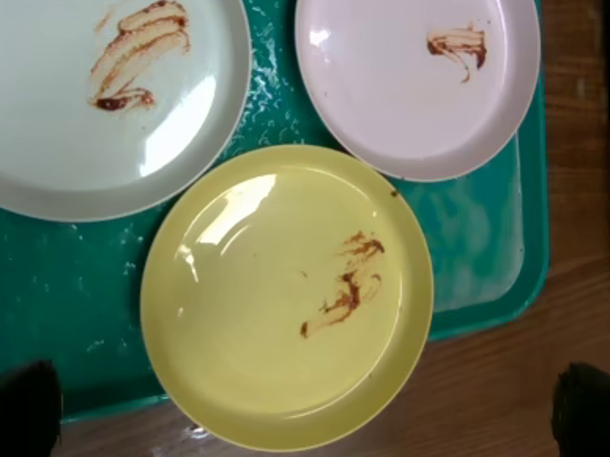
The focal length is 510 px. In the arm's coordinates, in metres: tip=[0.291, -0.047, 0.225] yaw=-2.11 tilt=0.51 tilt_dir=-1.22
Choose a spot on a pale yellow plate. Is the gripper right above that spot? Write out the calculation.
Pale yellow plate: at (286, 286)
Going straight down, the gripper lands at: (182, 238)
Gap right in the picture: about 0.064 m
Gap up in the picture: about -0.033 m
Picture right, in the arm's axes = (cos(yaw), sin(yaw)) = (cos(-2.11), sin(-2.11)) = (-0.513, -0.858)
Picture up, in the arm's axes = (-sin(yaw), cos(yaw)) = (0.858, -0.513)
Move = gap right * picture right + gap up * picture up = 0.064 * (-0.513, -0.858) + (-0.033) * (0.858, -0.513) = (-0.061, -0.038) m
Goal = tip + move = (0.291, -0.047) + (-0.061, -0.038) = (0.230, -0.085) m
Length of the move = sqrt((-0.061)^2 + (-0.038)^2) = 0.072 m
Lined up (within 0.02 m)? 0.072 >= 0.02, so no
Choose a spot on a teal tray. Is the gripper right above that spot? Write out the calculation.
Teal tray: at (19, 282)
Going straight down, the gripper lands at: (182, 238)
Gap right in the picture: about -0.087 m
Gap up in the picture: about -0.023 m
Picture right, in the arm's axes = (cos(yaw), sin(yaw)) = (cos(-2.11), sin(-2.11)) = (-0.513, -0.858)
Picture up, in the arm's axes = (-sin(yaw), cos(yaw)) = (0.858, -0.513)
Move = gap right * picture right + gap up * picture up = -0.087 * (-0.513, -0.858) + (-0.023) * (0.858, -0.513) = (0.025, 0.086) m
Goal = tip + move = (0.291, -0.047) + (0.025, 0.086) = (0.316, 0.039) m
Length of the move = sqrt(0.025^2 + 0.086^2) = 0.090 m
Lined up (within 0.02 m)? 0.090 >= 0.02, so no
